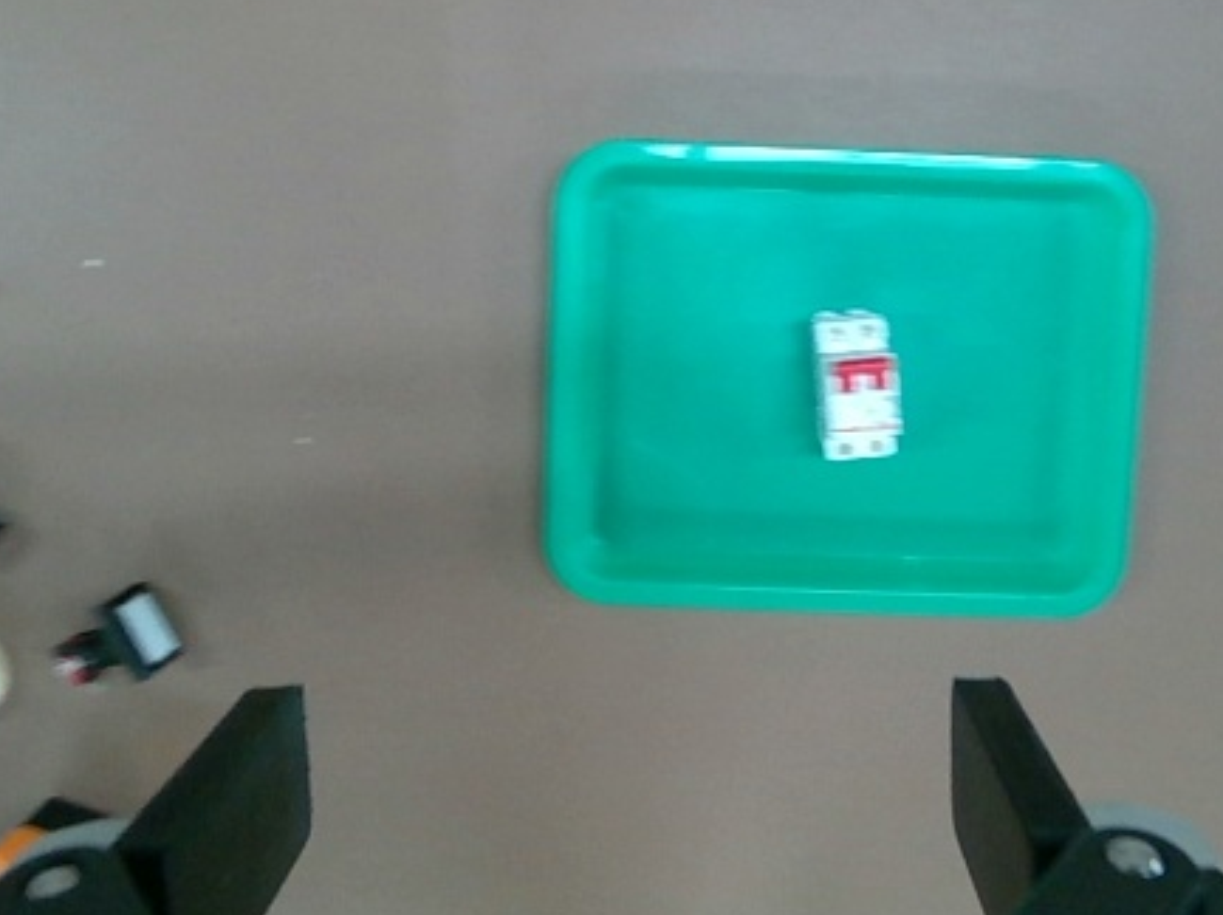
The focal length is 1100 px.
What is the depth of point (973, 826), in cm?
13.8
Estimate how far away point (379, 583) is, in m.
0.650
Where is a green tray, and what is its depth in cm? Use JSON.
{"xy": [690, 489], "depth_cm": 64.7}
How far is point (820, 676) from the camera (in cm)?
65.7
